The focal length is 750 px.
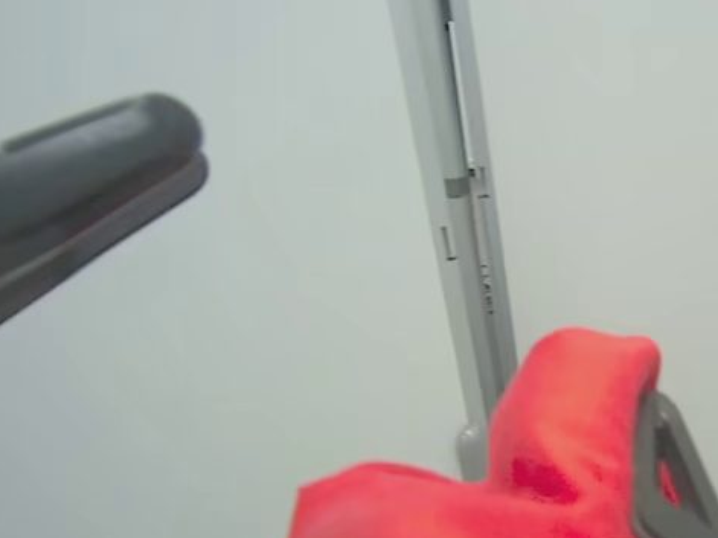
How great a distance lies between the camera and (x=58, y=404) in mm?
606

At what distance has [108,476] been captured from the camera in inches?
24.55

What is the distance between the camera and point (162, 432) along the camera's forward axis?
65.1 cm

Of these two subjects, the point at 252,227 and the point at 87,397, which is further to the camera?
the point at 252,227

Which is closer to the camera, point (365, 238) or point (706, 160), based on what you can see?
point (706, 160)

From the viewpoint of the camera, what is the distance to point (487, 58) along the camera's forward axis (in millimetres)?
851

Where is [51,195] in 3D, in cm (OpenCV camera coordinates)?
(-4.1, -0.9, 12.5)

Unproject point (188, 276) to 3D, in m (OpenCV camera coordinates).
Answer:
(-0.128, 0.009, 0.669)

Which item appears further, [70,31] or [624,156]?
[624,156]

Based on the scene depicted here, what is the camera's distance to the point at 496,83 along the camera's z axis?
0.852m

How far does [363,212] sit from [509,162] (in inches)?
7.88

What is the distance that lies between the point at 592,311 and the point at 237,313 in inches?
14.82

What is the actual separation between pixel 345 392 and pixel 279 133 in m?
0.238

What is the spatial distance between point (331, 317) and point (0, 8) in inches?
12.77

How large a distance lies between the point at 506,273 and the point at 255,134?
0.354 metres

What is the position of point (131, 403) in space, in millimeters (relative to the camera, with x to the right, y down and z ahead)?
(-167, 104, 638)

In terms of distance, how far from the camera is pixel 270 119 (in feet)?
2.341

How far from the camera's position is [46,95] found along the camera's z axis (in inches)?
23.82

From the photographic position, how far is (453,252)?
859 mm

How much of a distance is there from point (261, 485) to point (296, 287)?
17.8cm

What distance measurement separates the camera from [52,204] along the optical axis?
0.408 ft
